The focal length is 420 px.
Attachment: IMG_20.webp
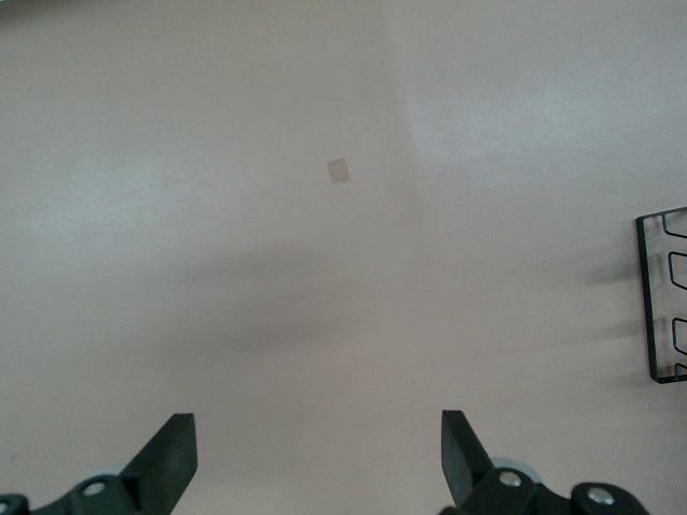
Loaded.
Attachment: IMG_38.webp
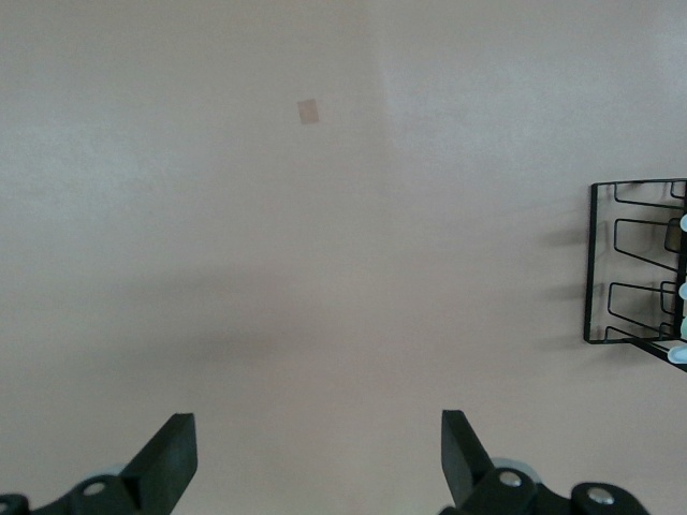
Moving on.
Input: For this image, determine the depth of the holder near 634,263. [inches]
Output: Around 22.6in
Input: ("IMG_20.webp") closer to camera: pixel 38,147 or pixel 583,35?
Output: Pixel 583,35
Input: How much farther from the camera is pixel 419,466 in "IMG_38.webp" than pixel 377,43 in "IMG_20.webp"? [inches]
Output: 4.7in
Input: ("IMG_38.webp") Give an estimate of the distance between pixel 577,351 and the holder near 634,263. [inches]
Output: Around 5.7in
